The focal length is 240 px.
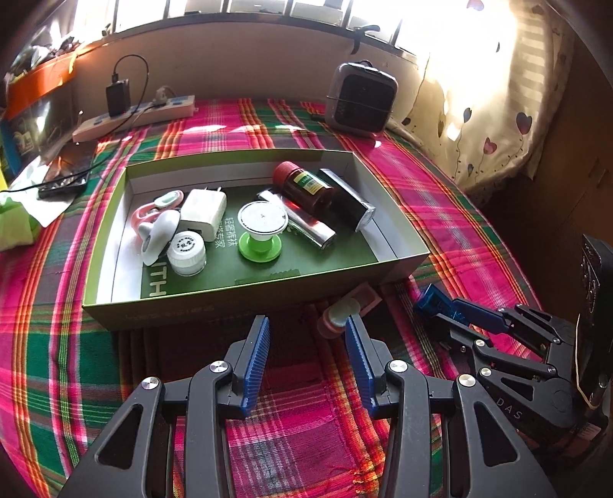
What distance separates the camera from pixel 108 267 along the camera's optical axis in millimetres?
124

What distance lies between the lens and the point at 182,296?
10.6 centimetres

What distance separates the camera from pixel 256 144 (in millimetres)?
284

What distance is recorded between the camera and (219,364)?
0.077 m

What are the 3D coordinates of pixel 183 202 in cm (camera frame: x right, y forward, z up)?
(-10.9, 18.5, 5.1)

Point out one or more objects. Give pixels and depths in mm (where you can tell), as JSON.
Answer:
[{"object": "black adapter", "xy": [117, 97]}, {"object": "pale round lid", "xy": [341, 314]}, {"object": "white charger", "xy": [203, 211], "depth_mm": 163}, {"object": "phone", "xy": [65, 180]}, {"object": "open green box", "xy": [245, 293], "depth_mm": 123}, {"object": "brown bottle", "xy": [307, 188], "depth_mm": 190}]

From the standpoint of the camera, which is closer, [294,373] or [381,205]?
[294,373]

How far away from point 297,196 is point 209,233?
8.0 cm

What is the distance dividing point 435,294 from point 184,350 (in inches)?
7.33

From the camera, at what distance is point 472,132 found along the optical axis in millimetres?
430

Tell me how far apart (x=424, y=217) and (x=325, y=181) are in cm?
13.6

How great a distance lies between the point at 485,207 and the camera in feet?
2.489

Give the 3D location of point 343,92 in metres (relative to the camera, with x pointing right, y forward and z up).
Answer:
(0.062, 0.315, 0.276)

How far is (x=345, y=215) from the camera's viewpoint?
210mm

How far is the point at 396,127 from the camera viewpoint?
0.457m

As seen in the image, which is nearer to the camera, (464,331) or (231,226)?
(464,331)

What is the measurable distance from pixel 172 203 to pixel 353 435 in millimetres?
205
